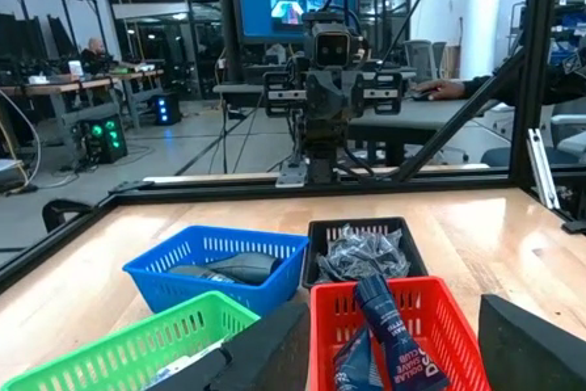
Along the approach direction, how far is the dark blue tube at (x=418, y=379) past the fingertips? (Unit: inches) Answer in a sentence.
Depth-wise, along the approach, the dark blue tube at (x=418, y=379) lies in front of the fingers by 6.3 in.

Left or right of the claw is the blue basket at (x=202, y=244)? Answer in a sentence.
With respect to the fingers, the blue basket at (x=202, y=244) is located on the left.

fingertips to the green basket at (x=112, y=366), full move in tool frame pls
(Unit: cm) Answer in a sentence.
The hand-frame displacement from the fingertips to the green basket at (x=112, y=366) is 18.5 cm to the left, 13.7 cm down and 15.6 cm forward.

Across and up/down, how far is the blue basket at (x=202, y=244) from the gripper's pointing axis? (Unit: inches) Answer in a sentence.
The sideways and vertical offset from the gripper's axis to the blue basket at (x=202, y=244) is 7.4 in to the left and 4.9 in down.

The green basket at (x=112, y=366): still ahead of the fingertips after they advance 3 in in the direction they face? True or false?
True

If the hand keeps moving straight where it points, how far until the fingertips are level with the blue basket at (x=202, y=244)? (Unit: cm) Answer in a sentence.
Only counting the approach direction, the blue basket at (x=202, y=244) is forward of the fingertip plane by 36.7 cm.

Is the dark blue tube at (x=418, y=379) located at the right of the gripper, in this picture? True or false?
True

